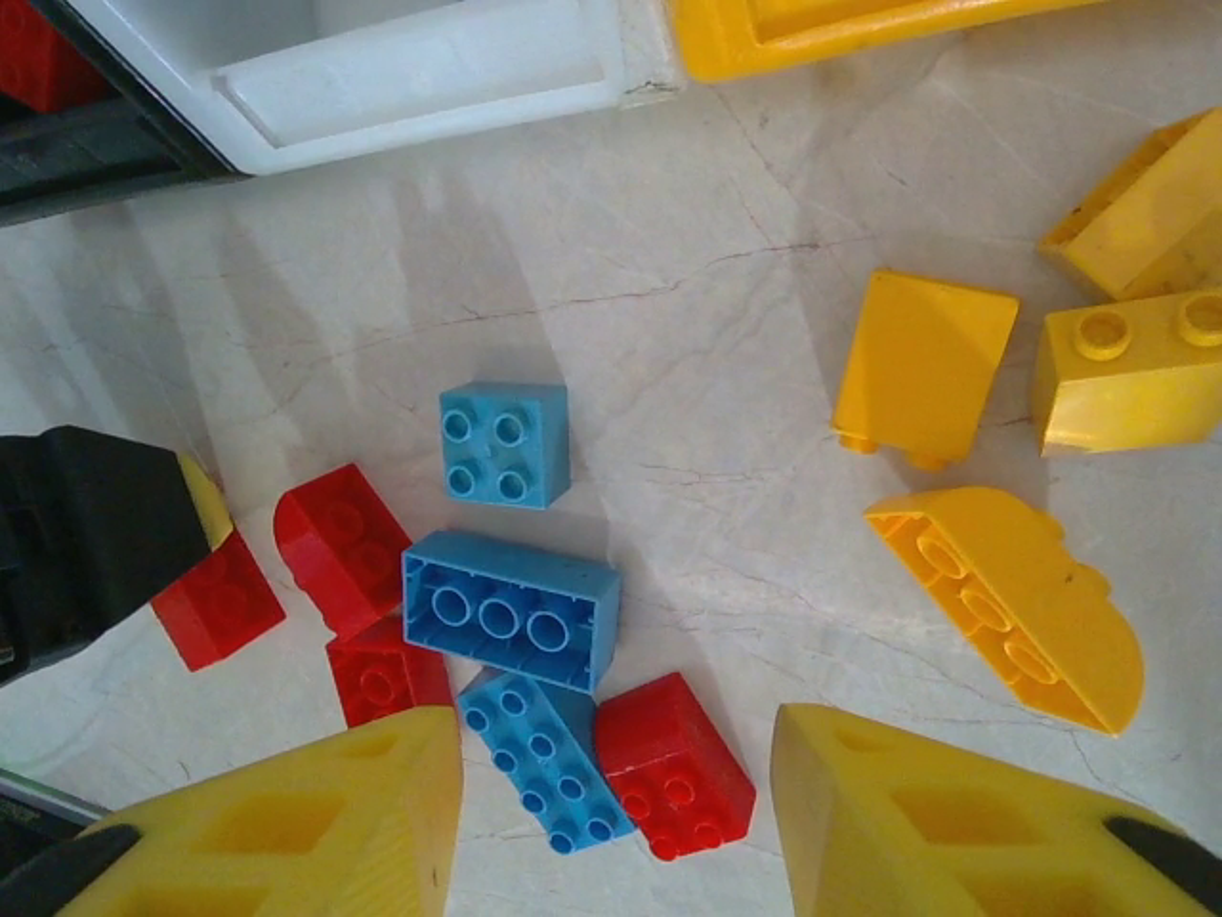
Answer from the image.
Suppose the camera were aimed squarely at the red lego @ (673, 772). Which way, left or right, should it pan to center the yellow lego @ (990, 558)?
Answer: right
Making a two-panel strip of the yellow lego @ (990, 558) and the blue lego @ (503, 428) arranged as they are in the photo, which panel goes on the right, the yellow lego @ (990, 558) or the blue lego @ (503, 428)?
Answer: the yellow lego
